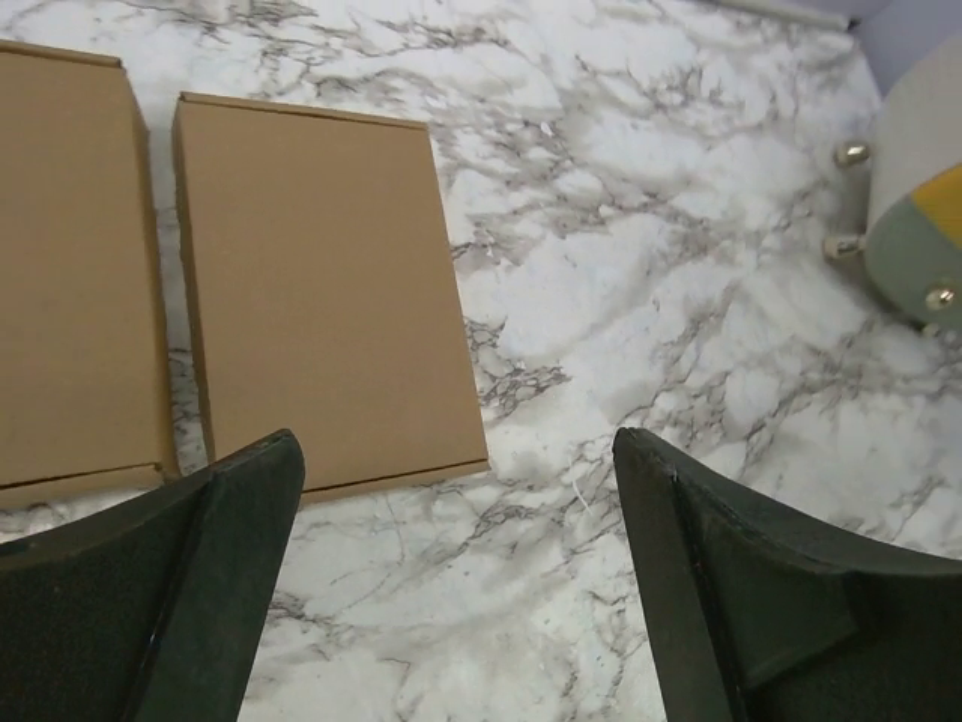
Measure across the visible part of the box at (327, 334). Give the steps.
Actual span ≈ 19.9 cm
Edges: (288, 105), (354, 492)
Span in pixels = √((354 - 288)² + (492 - 105)²) = 393 px
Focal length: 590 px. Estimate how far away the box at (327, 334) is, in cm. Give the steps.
Depth = focal length × actual span / span in pixels = 590 × 19.9 / 393 = 29.9 cm
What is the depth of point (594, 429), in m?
0.385
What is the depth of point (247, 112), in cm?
29.1
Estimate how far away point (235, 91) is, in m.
0.327
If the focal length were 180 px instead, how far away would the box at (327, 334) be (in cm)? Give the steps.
Depth = focal length × actual span / span in pixels = 180 × 19.9 / 393 = 9.1 cm
